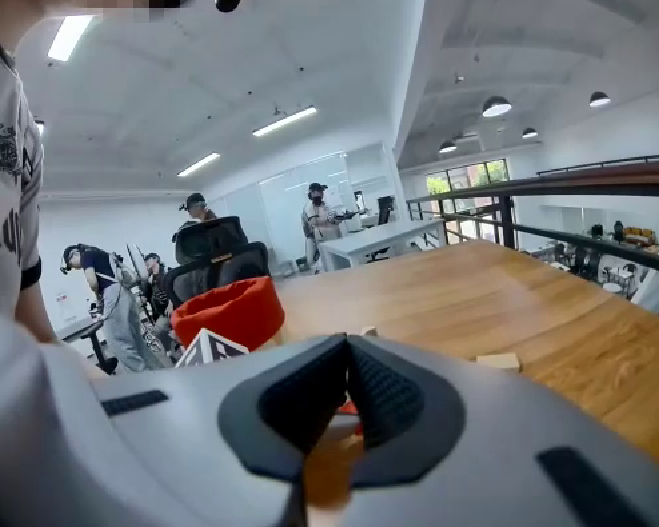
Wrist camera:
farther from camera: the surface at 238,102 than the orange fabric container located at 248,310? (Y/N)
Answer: Y
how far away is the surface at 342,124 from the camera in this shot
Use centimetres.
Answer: 361.7 centimetres
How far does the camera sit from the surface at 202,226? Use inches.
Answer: 31.0 inches
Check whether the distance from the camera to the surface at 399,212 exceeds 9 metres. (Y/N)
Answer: N
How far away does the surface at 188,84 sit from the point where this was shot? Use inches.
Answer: 82.6 inches
